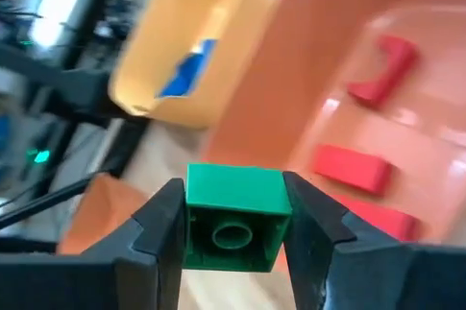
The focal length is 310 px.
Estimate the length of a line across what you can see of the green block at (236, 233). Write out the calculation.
True span ≈ 3.6 cm
Endpoints: (235, 271), (240, 166)
Span in pixels = √((240 - 235)² + (271 - 166)²) = 105 px
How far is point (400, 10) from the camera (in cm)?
30.6
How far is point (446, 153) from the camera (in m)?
0.246
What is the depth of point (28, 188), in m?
0.956
